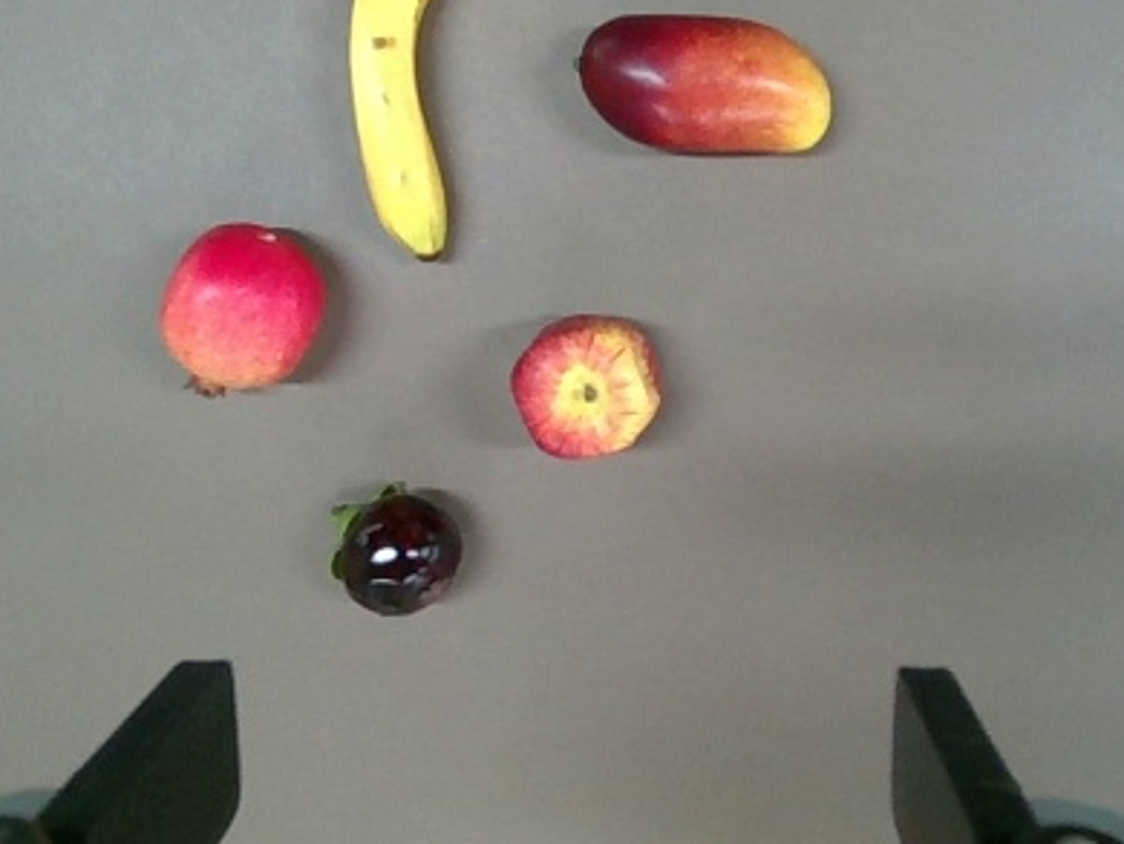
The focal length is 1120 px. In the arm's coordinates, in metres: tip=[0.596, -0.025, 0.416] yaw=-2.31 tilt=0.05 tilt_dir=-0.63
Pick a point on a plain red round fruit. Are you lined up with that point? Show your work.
Plain red round fruit: at (243, 292)
Spot straight below the gripper: (618, 402)
Error right in the image ≈ -0.173 m
Error up in the image ≈ 0.056 m
Image right, in the arm's axes = (cos(yaw), sin(yaw)) = (cos(-2.31), sin(-2.31)) = (-0.674, -0.739)
Image up, in the arm's axes = (-sin(yaw), cos(yaw)) = (0.739, -0.674)
Move = error right × image right + error up × image up = -0.173 × (-0.674, -0.739) + 0.056 × (0.739, -0.674) = (0.158, 0.090) m
Target = tip + move = (0.596, -0.025) + (0.158, 0.090) = (0.754, 0.065) m
Length of the move = √(0.158² + 0.090²) = 0.182 m
Lined up (within 0.02 m)? 0.182 ≥ 0.02, so no
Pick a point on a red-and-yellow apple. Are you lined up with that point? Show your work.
Red-and-yellow apple: at (583, 378)
Spot straight below the gripper: (618, 402)
Error right in the image ≈ -0.015 m
Error up in the image ≈ 0.012 m
Image right, in the arm's axes = (cos(yaw), sin(yaw)) = (cos(-2.31), sin(-2.31)) = (-0.674, -0.739)
Image up, in the arm's axes = (-sin(yaw), cos(yaw)) = (0.739, -0.674)
Move = error right × image right + error up × image up = -0.015 × (-0.674, -0.739) + 0.012 × (0.739, -0.674) = (0.019, 0.003) m
Target = tip + move = (0.596, -0.025) + (0.019, 0.003) = (0.615, -0.022) m
Length of the move = √(0.019² + 0.003²) = 0.019 m
Lined up (within 0.02 m)? 0.019 < 0.02, so yes
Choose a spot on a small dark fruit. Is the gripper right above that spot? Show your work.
Small dark fruit: at (399, 542)
Spot straight below the gripper: (618, 402)
Error right in the image ≈ -0.109 m
Error up in the image ≈ -0.070 m
Image right, in the arm's axes = (cos(yaw), sin(yaw)) = (cos(-2.31), sin(-2.31)) = (-0.674, -0.739)
Image up, in the arm's axes = (-sin(yaw), cos(yaw)) = (0.739, -0.674)
Move = error right × image right + error up × image up = -0.109 × (-0.674, -0.739) + (-0.070) × (0.739, -0.674) = (0.022, 0.128) m
Target = tip + move = (0.596, -0.025) + (0.022, 0.128) = (0.618, 0.103) m
Length of the move = √(0.022² + 0.128²) = 0.130 m
Lined up (within 0.02 m)? 0.130 ≥ 0.02, so no
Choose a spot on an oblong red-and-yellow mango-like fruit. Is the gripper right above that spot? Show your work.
Oblong red-and-yellow mango-like fruit: at (704, 87)
Spot straight below the gripper: (618, 402)
Error right in the image ≈ 0.044 m
Error up in the image ≈ 0.147 m
Image right, in the arm's axes = (cos(yaw), sin(yaw)) = (cos(-2.31), sin(-2.31)) = (-0.674, -0.739)
Image up, in the arm's axes = (-sin(yaw), cos(yaw)) = (0.739, -0.674)
Move = error right × image right + error up × image up = 0.044 × (-0.674, -0.739) + 0.147 × (0.739, -0.674) = (0.079, -0.132) m
Target = tip + move = (0.596, -0.025) + (0.079, -0.132) = (0.675, -0.157) m
Length of the move = √(0.079² + (-0.132)²) = 0.154 m
Lined up (within 0.02 m)? 0.154 ≥ 0.02, so no
